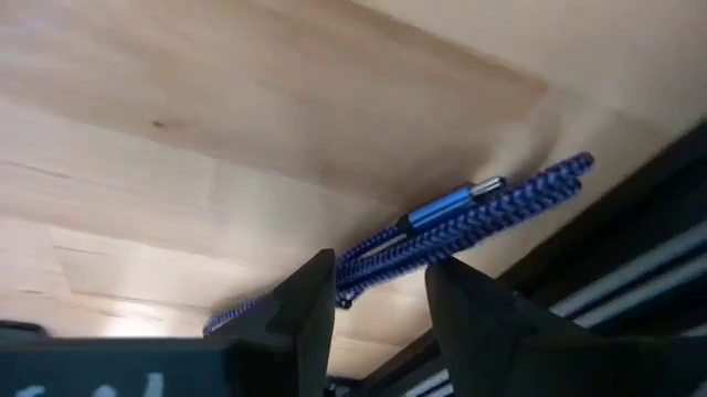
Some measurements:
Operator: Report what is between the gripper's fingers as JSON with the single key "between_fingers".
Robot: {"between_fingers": "blue braided cord"}
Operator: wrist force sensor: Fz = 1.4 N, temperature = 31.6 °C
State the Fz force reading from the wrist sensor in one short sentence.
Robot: The wrist sensor's Fz force reading is 1.4 N.
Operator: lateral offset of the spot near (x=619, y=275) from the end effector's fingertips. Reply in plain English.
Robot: The lateral shift required before the jaws line up with the spot near (x=619, y=275) is 6.0 cm right.
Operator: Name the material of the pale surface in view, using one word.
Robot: Wood
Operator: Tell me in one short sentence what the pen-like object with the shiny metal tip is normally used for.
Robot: It is normally used for writing.
